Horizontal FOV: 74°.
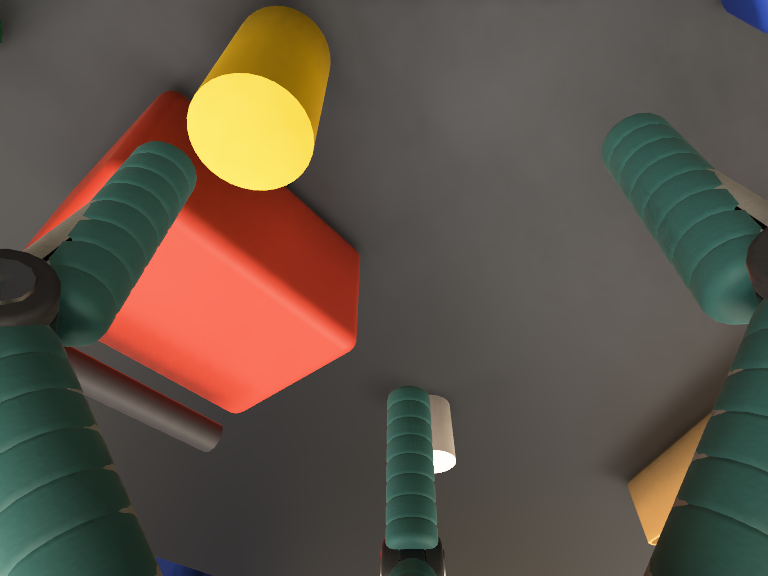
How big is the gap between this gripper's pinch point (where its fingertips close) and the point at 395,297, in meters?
0.215

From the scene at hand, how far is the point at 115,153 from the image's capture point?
7.79 inches

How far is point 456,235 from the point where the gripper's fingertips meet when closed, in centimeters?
18.5

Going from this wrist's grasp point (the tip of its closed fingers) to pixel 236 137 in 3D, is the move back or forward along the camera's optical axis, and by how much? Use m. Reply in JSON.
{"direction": "forward", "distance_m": 0.050}

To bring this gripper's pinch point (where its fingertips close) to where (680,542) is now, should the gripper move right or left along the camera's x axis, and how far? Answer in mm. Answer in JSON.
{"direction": "right", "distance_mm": 27}

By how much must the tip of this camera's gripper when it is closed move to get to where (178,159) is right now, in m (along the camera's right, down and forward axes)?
(-0.047, -0.019, -0.024)

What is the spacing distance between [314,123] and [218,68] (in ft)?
0.119

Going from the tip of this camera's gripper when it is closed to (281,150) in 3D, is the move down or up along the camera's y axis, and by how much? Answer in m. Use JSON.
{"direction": "up", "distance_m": 0.042}

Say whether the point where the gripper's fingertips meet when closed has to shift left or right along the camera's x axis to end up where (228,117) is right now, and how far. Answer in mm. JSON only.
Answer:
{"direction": "left", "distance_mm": 57}

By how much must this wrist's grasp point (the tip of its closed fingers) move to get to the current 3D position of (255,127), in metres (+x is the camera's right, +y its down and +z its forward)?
(-0.049, -0.048, 0.048)

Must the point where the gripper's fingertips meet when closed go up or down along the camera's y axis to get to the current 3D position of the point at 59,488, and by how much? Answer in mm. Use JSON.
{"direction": "down", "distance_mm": 30}

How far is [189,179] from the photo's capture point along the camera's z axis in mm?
108

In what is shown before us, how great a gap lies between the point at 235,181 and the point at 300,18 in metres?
0.083

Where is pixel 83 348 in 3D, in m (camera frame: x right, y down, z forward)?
(-0.223, 0.045, 0.378)

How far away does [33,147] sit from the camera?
269 millimetres

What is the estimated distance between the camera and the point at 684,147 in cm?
9.0

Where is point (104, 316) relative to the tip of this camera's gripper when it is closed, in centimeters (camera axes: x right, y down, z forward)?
(-4.7, 1.2, -5.1)

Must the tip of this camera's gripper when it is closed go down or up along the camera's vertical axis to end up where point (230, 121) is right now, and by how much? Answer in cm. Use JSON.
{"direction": "up", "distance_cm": 5.0}

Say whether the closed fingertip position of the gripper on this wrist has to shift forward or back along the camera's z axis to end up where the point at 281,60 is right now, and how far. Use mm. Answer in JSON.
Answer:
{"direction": "forward", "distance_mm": 51}

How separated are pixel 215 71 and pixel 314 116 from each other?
0.118 ft
